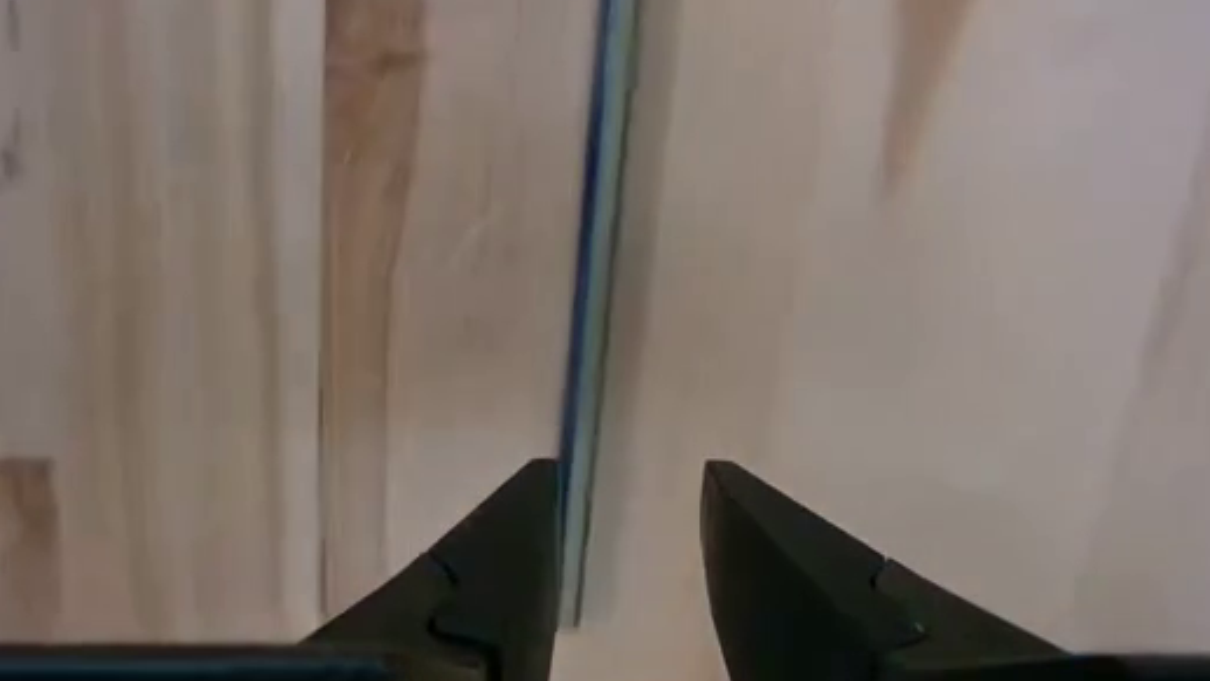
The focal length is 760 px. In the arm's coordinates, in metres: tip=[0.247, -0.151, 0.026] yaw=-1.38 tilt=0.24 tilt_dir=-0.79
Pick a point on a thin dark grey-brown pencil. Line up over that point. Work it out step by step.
Thin dark grey-brown pencil: at (593, 270)
Going straight down, the gripper lands at: (582, 416)
Error right in the picture: about 0.002 m
Error up in the picture: about 0.029 m
Picture right, in the arm's axes = (cos(yaw), sin(yaw)) = (cos(-1.38), sin(-1.38)) = (0.190, -0.982)
Picture up, in the arm's axes = (-sin(yaw), cos(yaw)) = (0.982, 0.190)
Move = error right * picture right + error up * picture up = 0.002 * (0.190, -0.982) + 0.029 * (0.982, 0.190) = (0.029, 0.004) m
New position = tip + move = (0.247, -0.151) + (0.029, 0.004) = (0.276, -0.147) m
Distance to move = sqrt(0.029^2 + 0.004^2) = 0.029 m
Lined up before the move (within 0.02 m)? 0.029 >= 0.02, so no
